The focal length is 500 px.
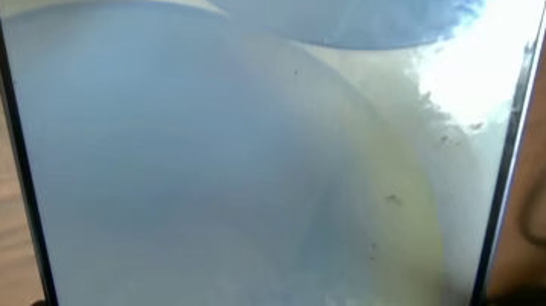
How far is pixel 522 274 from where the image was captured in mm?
429

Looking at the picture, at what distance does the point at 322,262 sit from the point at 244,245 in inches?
0.54

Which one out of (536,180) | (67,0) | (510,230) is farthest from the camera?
(510,230)

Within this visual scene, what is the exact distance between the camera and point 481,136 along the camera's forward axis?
76mm

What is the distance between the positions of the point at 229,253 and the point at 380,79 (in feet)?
0.12

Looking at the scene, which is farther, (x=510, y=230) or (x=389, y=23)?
(x=510, y=230)

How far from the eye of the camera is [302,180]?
0.08 metres

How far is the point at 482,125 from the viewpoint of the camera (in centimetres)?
7.6

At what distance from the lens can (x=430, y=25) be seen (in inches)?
2.75

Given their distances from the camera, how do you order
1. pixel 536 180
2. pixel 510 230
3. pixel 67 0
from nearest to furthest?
pixel 67 0 < pixel 536 180 < pixel 510 230

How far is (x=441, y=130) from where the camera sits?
7.7 cm

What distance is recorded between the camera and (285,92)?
2.90 inches

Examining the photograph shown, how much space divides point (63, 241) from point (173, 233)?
18mm

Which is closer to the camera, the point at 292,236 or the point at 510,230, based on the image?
the point at 292,236

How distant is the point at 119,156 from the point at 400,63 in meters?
0.04

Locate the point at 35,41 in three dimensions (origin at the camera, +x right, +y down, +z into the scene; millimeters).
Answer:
(-33, -16, 67)

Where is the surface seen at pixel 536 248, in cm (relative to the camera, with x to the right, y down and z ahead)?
(20.8, 7.6, 40.3)

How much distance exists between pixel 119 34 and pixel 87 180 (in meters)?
0.02

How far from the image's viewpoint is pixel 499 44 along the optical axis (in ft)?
0.23

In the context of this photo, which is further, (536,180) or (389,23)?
(536,180)

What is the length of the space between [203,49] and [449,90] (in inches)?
1.42

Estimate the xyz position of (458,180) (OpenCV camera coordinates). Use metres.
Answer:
(0.029, 0.004, 0.079)

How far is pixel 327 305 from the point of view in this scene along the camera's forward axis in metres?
0.09
